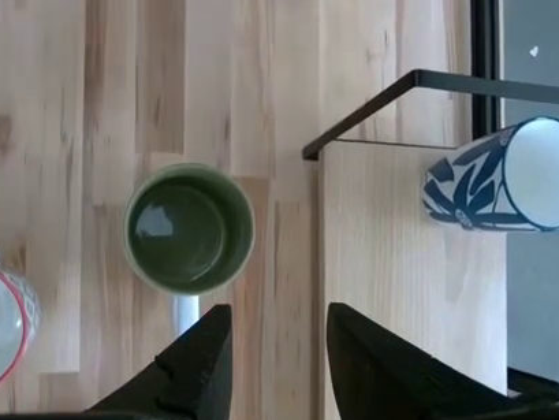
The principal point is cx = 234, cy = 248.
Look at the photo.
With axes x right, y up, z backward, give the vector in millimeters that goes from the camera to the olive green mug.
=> -47, 24, -398
